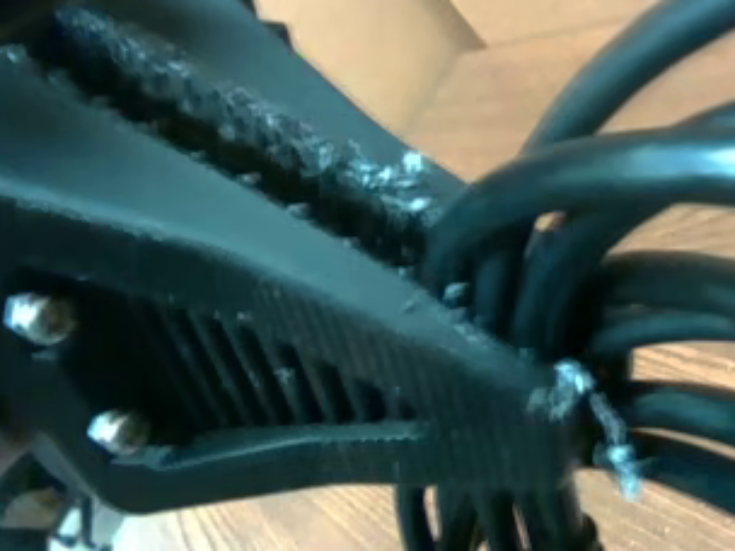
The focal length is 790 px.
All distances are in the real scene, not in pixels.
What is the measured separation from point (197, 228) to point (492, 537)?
0.048 m

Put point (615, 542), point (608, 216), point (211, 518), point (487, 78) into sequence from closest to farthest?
point (608, 216) → point (615, 542) → point (211, 518) → point (487, 78)

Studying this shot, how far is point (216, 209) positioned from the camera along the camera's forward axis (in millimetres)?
79

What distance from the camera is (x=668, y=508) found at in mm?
463

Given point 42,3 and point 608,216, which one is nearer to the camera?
point 608,216

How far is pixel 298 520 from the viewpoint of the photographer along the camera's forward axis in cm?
74.7

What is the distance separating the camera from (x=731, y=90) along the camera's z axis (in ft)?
2.163

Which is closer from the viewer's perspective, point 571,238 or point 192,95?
point 571,238

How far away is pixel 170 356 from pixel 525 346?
0.048m

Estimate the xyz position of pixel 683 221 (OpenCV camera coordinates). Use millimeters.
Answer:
(251, -43, 606)

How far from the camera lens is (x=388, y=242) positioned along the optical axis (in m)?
0.082

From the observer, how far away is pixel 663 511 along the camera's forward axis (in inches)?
18.32

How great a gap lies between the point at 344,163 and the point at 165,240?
2.0 cm

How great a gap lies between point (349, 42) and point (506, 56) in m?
0.221

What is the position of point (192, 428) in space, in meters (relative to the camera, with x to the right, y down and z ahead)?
(-0.023, 0.020, 0.105)

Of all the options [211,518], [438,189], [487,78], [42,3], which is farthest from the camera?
[487,78]

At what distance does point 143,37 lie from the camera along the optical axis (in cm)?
9.6

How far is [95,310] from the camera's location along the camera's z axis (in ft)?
0.309

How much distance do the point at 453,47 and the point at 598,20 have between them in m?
0.294

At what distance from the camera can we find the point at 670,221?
616mm

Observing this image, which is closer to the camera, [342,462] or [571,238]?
[571,238]

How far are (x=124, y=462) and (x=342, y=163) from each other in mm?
53

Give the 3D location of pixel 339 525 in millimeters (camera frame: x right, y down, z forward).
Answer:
(-24, 225, 696)
